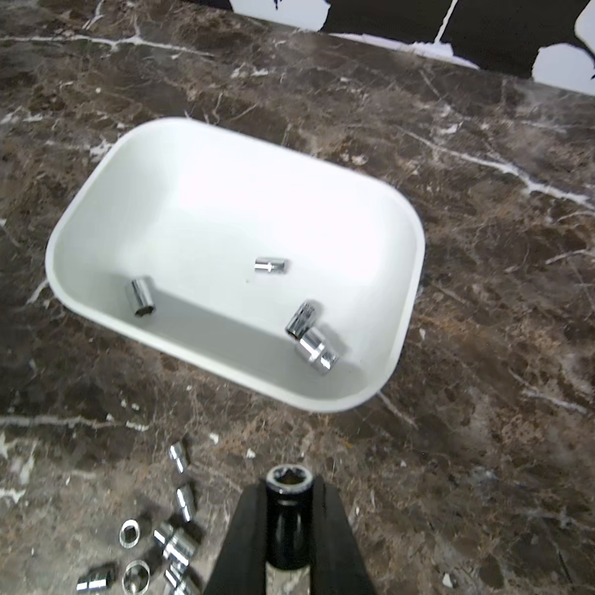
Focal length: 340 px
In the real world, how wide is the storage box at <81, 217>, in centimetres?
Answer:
~23.9 centimetres.
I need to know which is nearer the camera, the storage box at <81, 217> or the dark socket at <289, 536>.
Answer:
The dark socket.
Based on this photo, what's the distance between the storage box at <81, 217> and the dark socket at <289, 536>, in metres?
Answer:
~0.242 metres.
